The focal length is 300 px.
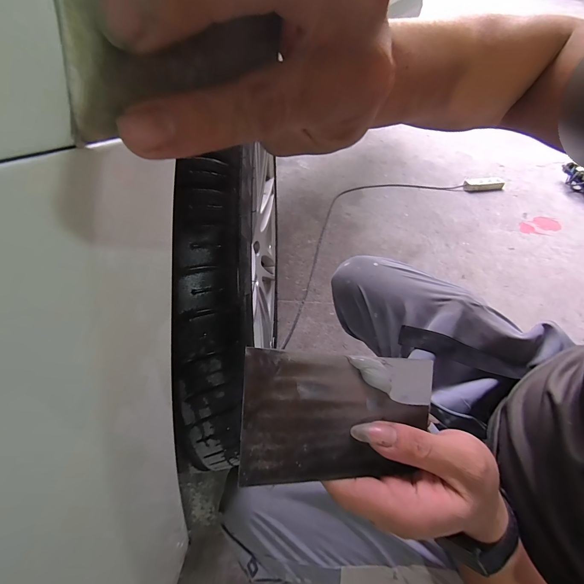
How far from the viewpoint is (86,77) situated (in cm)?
8.2

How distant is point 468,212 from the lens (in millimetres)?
1207

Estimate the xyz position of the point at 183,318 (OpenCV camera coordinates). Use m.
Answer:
(-0.089, 0.022, 0.249)

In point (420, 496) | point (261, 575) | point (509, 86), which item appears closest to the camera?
point (420, 496)

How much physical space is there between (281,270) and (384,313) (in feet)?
1.812

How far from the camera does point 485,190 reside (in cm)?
129.7

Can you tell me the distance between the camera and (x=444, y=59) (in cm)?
20.6

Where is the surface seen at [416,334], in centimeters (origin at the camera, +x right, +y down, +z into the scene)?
(19.1, 6.5, 46.9)

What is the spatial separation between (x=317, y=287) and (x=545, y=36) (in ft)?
2.512

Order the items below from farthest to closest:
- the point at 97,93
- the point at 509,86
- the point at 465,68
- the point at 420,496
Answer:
the point at 509,86
the point at 465,68
the point at 420,496
the point at 97,93

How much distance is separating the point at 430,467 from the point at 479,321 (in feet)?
1.116

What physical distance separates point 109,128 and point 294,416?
164 millimetres

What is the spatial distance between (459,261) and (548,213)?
19.74 inches

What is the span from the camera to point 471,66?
0.223 m

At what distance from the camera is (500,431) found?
0.371 m

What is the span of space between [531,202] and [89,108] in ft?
5.094

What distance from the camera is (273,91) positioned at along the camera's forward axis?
3.90 inches

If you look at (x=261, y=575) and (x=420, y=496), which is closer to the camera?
(x=420, y=496)

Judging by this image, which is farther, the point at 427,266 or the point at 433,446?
the point at 427,266

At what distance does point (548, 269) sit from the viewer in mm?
1022

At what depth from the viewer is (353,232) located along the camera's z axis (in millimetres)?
1135

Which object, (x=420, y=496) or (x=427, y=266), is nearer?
(x=420, y=496)

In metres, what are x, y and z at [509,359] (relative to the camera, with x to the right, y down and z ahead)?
(0.316, 0.098, 0.441)
